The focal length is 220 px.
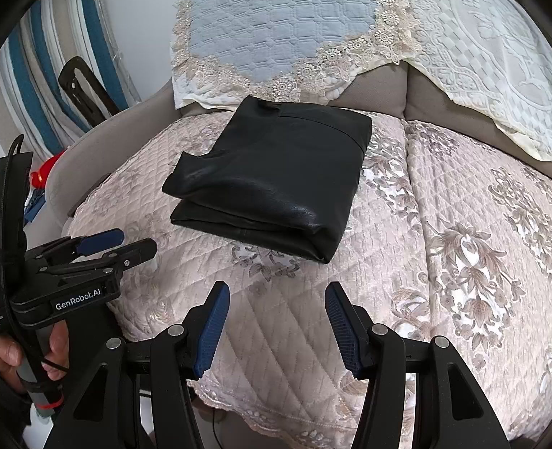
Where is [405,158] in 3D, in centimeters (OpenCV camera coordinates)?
(23.3, -12.1, 33.9)

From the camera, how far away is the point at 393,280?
0.187 meters

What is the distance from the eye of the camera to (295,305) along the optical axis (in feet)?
0.594

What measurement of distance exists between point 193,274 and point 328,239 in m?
0.135

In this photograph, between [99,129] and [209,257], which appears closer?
[209,257]

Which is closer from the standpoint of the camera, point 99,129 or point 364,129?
point 364,129

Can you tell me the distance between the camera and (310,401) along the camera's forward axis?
130 mm

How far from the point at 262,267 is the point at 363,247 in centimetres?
10.5

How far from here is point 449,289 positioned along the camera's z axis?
166 millimetres

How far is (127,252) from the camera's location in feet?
0.376

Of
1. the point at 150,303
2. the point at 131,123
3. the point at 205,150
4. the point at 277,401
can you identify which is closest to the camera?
the point at 277,401

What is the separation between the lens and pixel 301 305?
180 mm

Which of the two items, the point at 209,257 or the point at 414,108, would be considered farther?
the point at 414,108

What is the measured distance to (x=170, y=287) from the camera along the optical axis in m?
0.197

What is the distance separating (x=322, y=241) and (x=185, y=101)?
2.129 feet

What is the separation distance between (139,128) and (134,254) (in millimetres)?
625

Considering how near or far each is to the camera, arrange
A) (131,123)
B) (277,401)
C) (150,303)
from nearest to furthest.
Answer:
(277,401) → (150,303) → (131,123)

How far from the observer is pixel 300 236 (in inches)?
7.67

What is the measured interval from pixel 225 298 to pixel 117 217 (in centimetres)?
31.4

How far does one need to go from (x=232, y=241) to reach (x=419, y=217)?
233 millimetres

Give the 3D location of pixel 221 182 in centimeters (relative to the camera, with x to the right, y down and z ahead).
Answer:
(-5.0, -3.9, 19.8)

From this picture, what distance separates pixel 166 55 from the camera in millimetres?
847

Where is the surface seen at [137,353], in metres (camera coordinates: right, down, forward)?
(-0.052, 0.048, 0.060)
